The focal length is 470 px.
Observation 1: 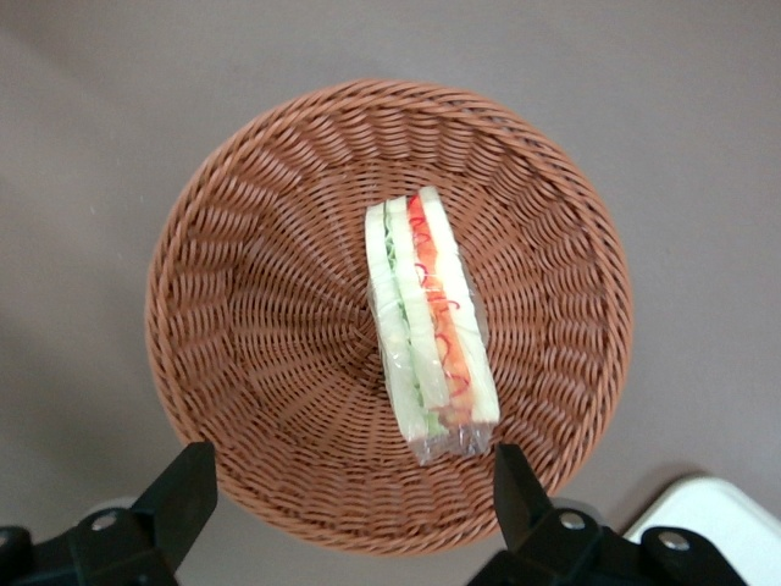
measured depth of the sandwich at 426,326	0.232 m.
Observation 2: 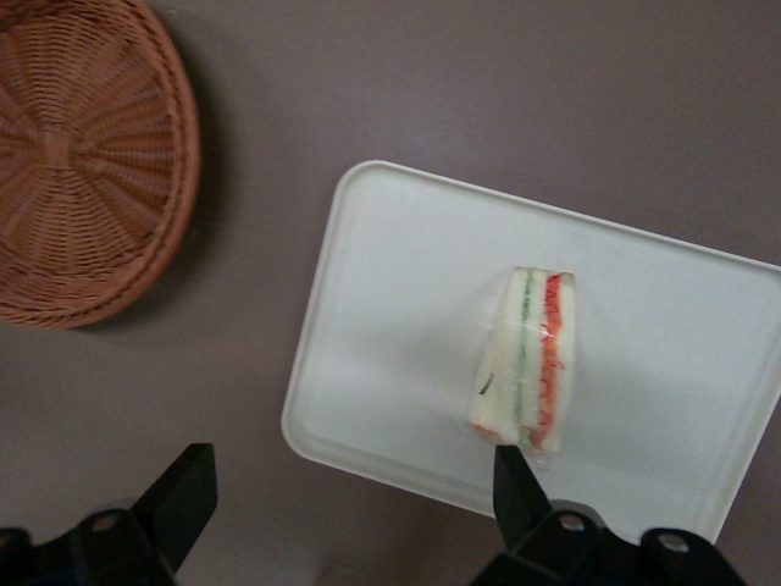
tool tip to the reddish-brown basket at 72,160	0.394 m.
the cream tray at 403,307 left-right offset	Right 0.022 m.
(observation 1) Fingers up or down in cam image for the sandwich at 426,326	Up.
